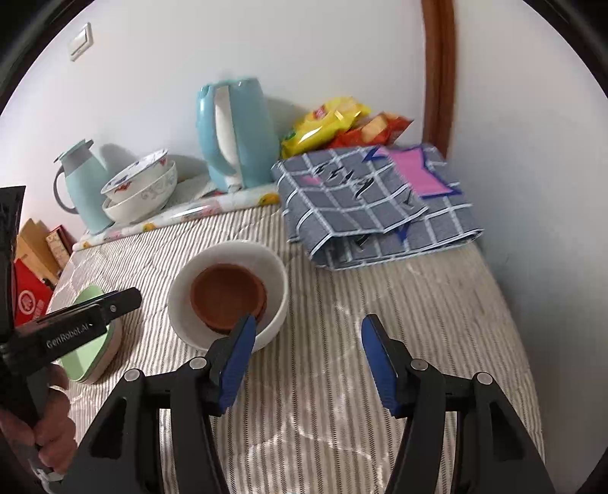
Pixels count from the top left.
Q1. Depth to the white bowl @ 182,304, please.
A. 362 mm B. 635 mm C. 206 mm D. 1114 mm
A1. C

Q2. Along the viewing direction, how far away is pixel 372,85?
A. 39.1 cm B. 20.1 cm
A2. A

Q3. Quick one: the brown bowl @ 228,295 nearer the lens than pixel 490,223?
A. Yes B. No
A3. A

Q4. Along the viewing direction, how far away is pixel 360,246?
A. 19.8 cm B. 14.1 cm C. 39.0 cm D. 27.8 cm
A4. D

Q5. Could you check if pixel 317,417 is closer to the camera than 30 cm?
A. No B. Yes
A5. B

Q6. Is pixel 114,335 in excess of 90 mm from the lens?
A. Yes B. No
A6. A

